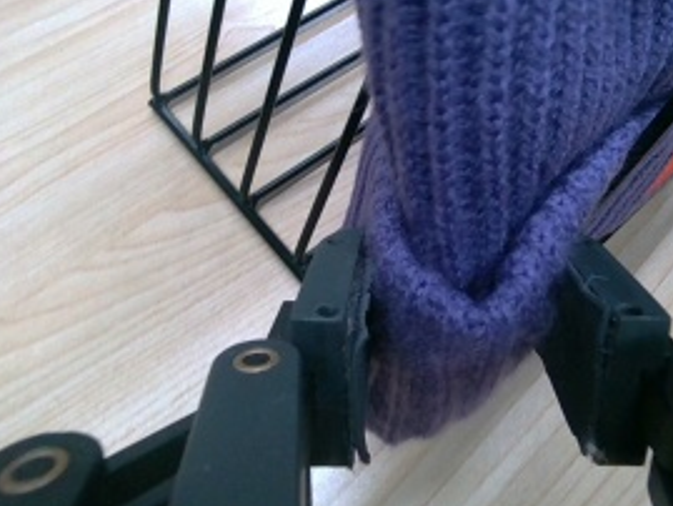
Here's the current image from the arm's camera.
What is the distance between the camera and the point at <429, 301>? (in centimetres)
7.7cm.
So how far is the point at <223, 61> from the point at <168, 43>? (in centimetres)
3.0cm.
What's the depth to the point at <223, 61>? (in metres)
0.230m.
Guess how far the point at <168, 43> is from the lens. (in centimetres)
24.0cm.
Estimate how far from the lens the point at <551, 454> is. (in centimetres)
16.0cm.
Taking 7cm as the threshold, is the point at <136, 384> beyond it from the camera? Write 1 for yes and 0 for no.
1
